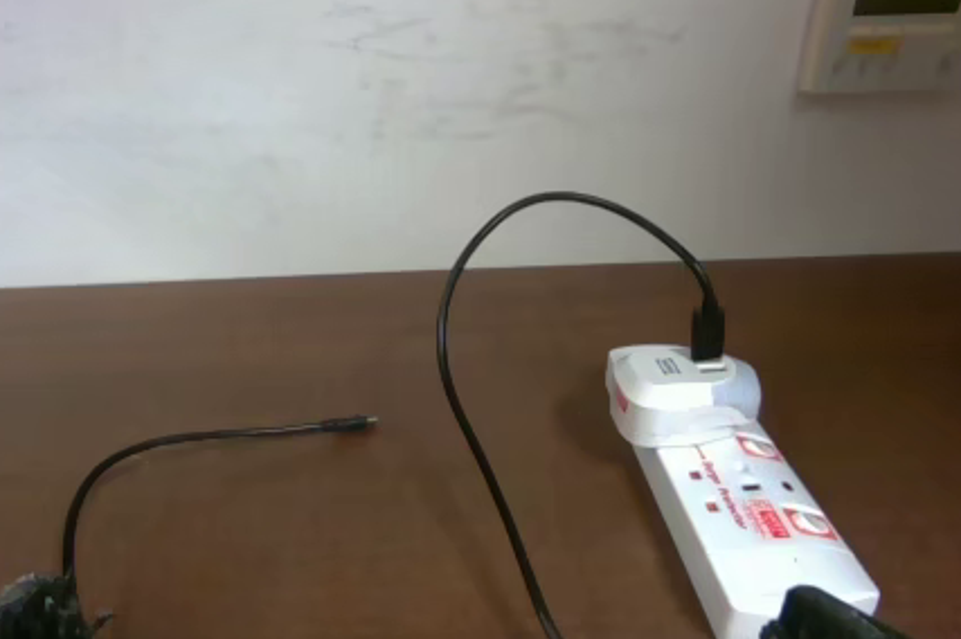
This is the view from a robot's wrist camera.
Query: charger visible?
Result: Yes.
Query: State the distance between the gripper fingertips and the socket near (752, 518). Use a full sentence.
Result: The separation between the fingertips and the socket near (752, 518) measures 26 cm.
